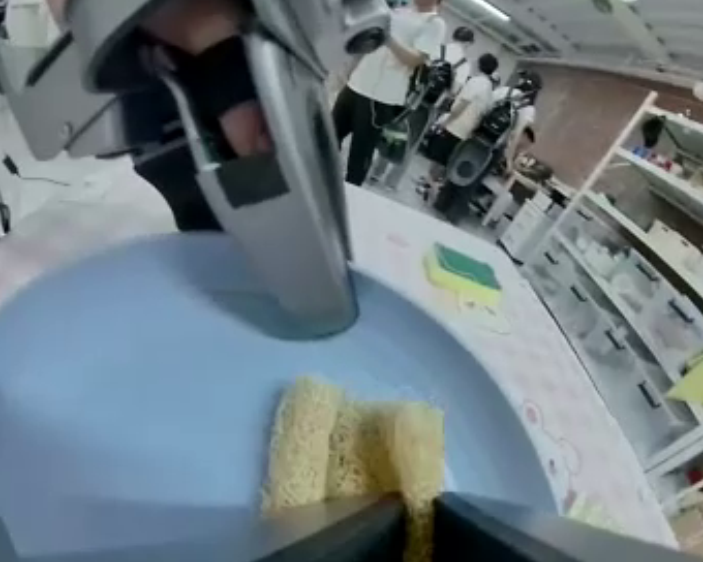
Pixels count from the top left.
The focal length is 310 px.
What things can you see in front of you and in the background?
I can see a plate, a loofah-like scrubber, a sponge, another gripper, a table, shelves with drawers, and several people.
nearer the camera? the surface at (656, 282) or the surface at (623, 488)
the surface at (623, 488)
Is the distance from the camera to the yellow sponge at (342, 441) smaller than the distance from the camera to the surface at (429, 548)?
no
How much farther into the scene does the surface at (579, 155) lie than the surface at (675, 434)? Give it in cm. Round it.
approximately 206 centimetres
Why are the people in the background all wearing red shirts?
They aren't; their shirts are white.
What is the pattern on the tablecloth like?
It has a pale pink and white checked pattern with cartoon drawings on it.
